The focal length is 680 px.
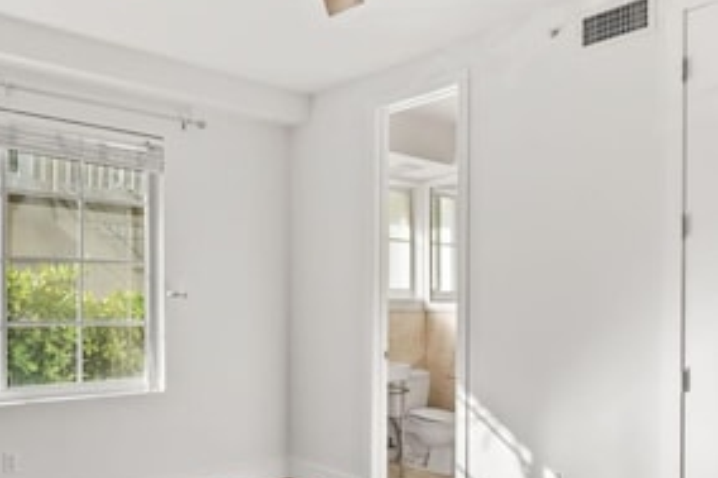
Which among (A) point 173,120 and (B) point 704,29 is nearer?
(B) point 704,29

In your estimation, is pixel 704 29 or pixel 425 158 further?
pixel 425 158

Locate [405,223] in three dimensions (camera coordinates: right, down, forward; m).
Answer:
(0.39, -0.10, 6.36)

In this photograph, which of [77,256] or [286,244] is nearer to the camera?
[77,256]

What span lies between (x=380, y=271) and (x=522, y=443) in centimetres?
138

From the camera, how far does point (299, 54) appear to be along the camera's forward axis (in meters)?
4.14

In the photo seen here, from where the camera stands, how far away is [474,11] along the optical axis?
3673 millimetres

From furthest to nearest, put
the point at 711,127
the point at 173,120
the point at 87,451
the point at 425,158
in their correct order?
the point at 425,158
the point at 173,120
the point at 87,451
the point at 711,127

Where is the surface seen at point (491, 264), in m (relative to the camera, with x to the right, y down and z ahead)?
(0.68, 0.16, 3.77)

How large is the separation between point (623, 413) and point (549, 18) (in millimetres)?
1927

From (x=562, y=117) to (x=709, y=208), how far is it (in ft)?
2.71

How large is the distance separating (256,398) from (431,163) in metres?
2.43

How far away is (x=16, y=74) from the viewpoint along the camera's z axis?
3.68 meters

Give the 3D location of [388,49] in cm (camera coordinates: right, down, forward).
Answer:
(13, -104, 411)

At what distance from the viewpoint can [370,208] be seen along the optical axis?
443 centimetres

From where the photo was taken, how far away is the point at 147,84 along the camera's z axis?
4.04m

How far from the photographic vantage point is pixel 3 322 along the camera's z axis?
354 cm

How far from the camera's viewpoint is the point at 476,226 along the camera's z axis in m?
3.85

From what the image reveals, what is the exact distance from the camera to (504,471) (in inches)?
141

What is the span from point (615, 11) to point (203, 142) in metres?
2.46

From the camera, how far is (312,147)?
4.90 meters

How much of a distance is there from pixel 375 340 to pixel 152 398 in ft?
4.79

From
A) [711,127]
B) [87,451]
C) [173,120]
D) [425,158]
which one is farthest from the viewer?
[425,158]
